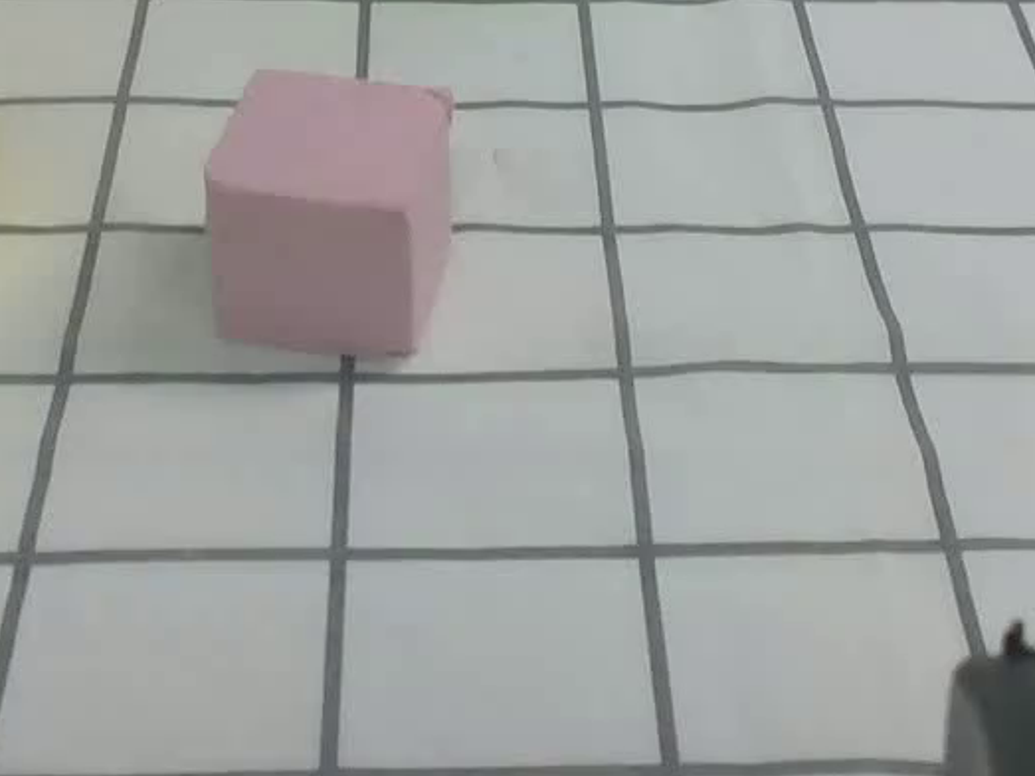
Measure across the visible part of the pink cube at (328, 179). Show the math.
Real size ≈ 4.6 cm
Edges: (321, 351), (333, 78)
Size in the image = sqrt((333 - 321)^2 + (351 - 78)^2) = 273 px
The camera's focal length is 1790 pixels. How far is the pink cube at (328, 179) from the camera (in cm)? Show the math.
Distance = focal length * real size / size in the image = 1790 * 4.6 / 273 = 30.2 cm
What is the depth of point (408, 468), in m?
0.289
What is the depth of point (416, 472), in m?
0.288
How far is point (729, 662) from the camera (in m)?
0.261
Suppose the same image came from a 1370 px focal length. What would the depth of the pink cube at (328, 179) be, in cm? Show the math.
Distance = focal length * real size / size in the image = 1370 * 4.6 / 273 = 23.1 cm
